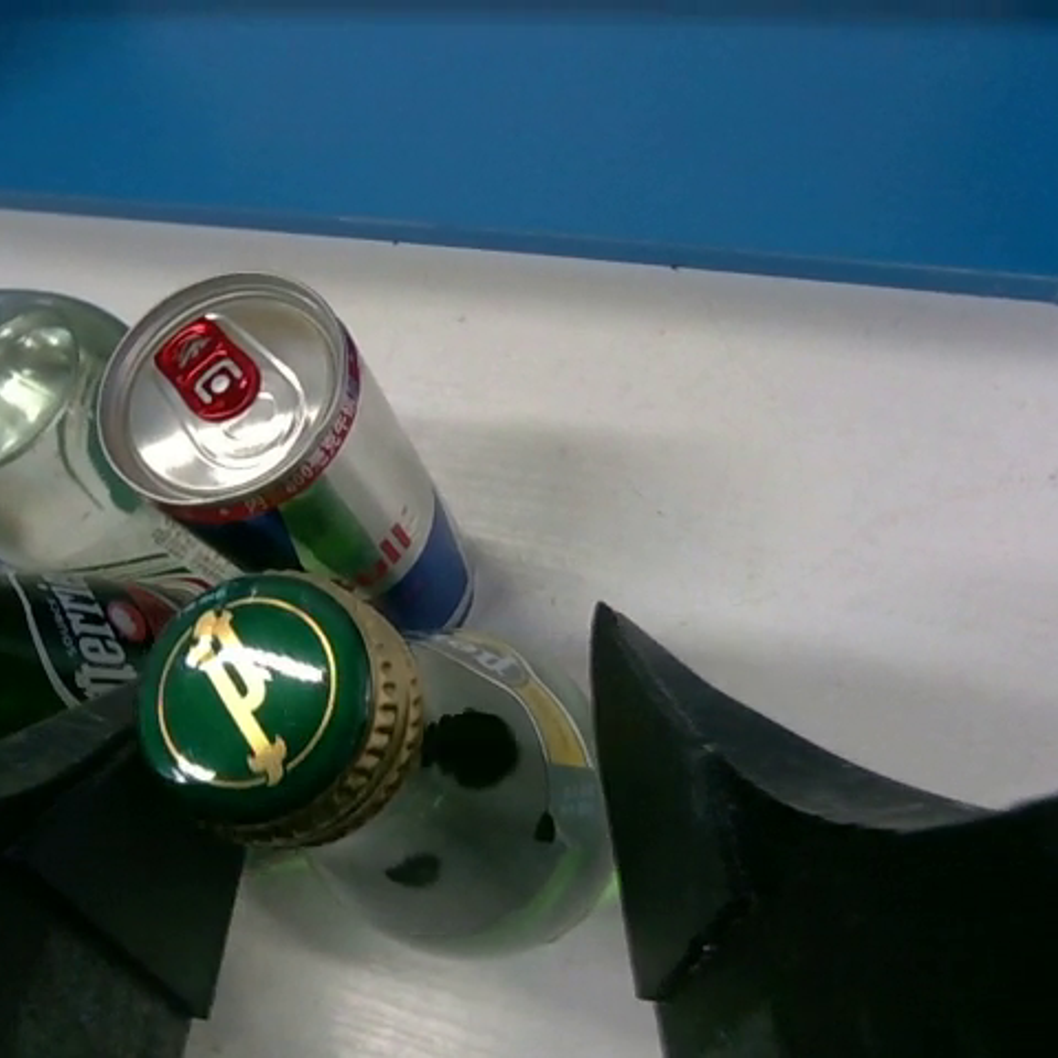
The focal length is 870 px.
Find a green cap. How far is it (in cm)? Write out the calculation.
Position in the image: (281, 688)
Opposite edges: (183, 614), (382, 804)
Size in pixels = √((382 - 183)² + (804 - 614)²) = 275 px
Physical size ≈ 2.8 cm
Distance from the camera = focal length × physical size / size in pixels = 870 × 2.8 / 275 = 8.9 cm
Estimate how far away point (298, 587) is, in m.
0.089
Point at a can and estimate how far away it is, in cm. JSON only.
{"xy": [247, 417], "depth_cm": 16.3}
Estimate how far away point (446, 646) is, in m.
0.134
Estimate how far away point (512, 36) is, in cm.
35.5
